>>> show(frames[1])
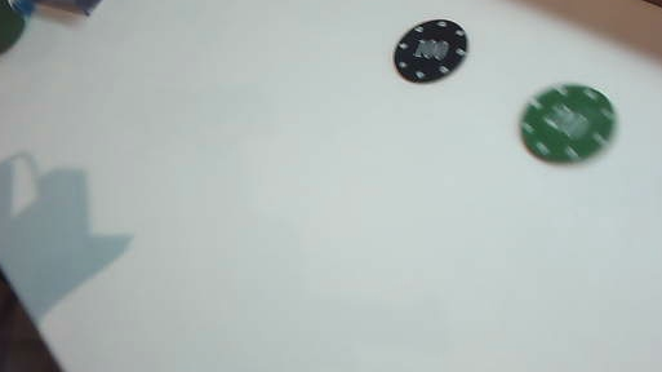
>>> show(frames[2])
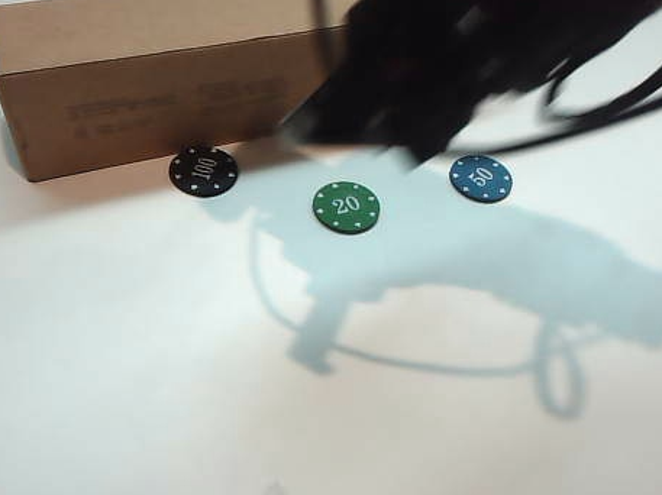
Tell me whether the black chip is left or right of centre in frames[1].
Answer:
right
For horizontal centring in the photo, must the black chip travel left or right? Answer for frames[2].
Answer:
right
